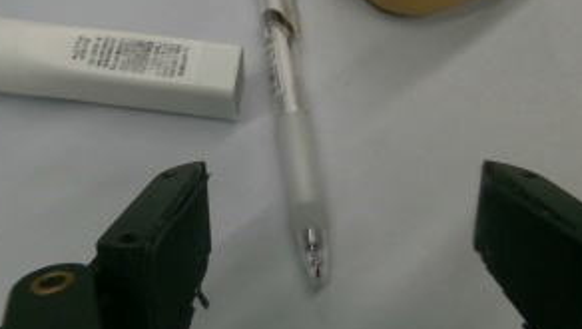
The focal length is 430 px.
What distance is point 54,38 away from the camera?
135 millimetres

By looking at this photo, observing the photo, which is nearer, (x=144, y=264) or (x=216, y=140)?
(x=144, y=264)

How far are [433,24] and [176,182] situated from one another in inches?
5.06

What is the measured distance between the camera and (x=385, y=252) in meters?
0.136

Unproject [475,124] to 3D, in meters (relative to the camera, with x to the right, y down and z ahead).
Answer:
(0.066, -0.014, 0.154)

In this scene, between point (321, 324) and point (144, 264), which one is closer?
point (144, 264)

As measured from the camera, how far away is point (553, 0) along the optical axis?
0.581 ft

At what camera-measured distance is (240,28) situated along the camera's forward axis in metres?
0.166

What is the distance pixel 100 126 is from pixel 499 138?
139 mm

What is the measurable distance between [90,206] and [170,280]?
7.7 centimetres

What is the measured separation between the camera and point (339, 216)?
0.140 m

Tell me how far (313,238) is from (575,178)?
0.094 metres

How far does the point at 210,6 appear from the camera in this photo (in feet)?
0.558

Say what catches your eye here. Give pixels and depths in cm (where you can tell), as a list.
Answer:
- clear pen (291,126)
- white tube (92,66): 13.4 cm

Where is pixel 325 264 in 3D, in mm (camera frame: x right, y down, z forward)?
(11, 30, 132)

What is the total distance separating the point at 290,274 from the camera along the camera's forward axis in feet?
0.436

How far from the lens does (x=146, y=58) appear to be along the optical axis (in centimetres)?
13.6

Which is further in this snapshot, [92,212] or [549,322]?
[92,212]
